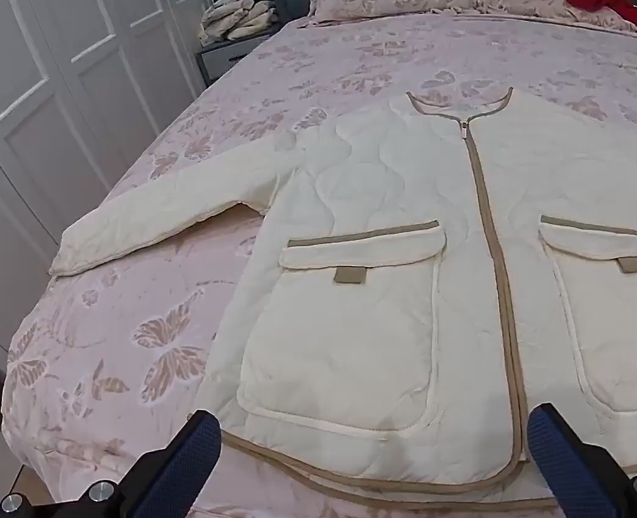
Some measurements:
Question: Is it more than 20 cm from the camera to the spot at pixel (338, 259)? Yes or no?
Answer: Yes

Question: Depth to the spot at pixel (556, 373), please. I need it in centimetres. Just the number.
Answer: 22.8

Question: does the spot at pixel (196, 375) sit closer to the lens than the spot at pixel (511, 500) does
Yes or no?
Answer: No

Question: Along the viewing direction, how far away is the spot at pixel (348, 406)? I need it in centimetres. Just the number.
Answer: 25.6

